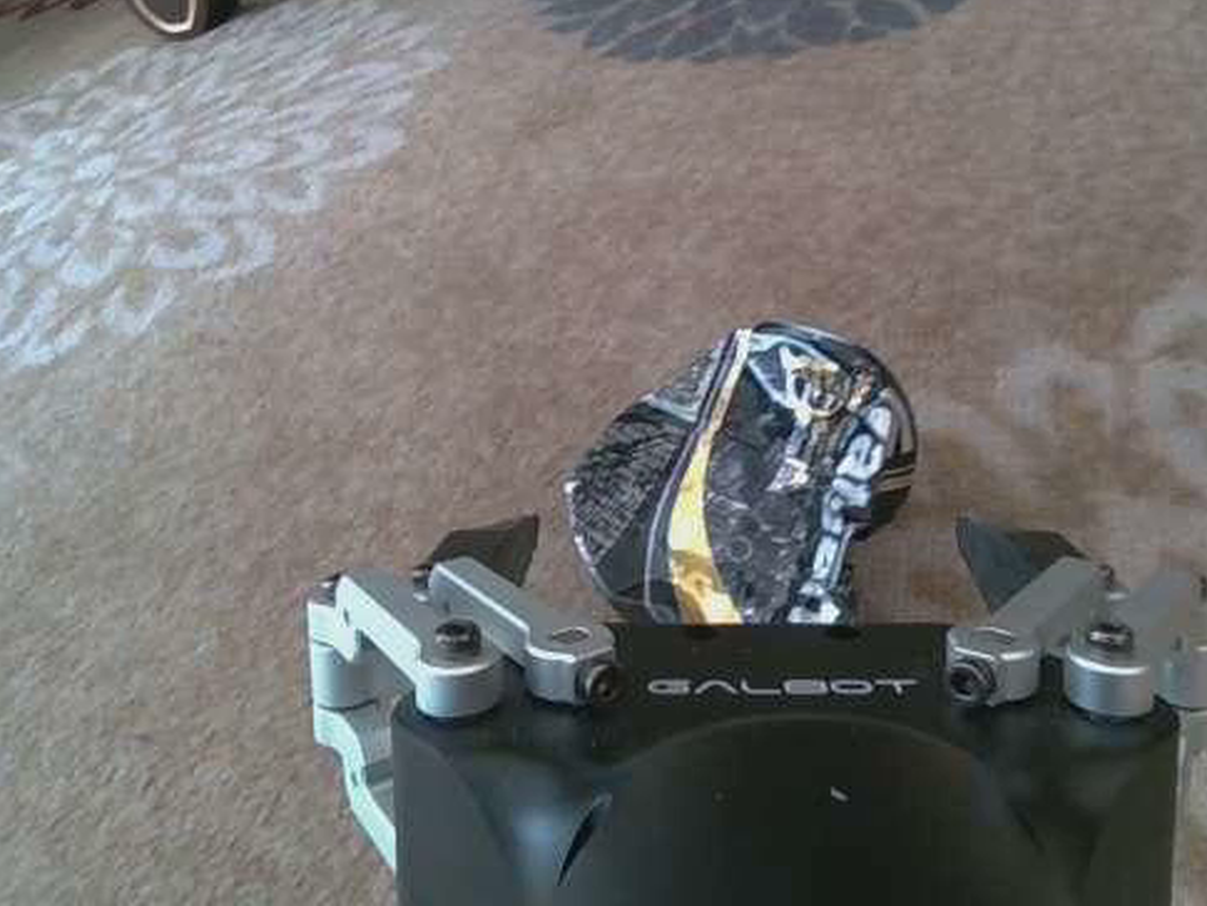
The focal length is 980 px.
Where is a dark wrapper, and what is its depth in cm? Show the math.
Pixel: (750, 466)
Opposite edges: (568, 472), (912, 472)
Apparent span = 912 - 568 = 344 px
Actual span ≈ 9.5 cm
Distance = focal length * actual span / apparent span = 980 * 9.5 / 344 = 27.1 cm
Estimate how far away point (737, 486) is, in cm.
25.7
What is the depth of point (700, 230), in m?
0.404
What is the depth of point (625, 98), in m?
0.504
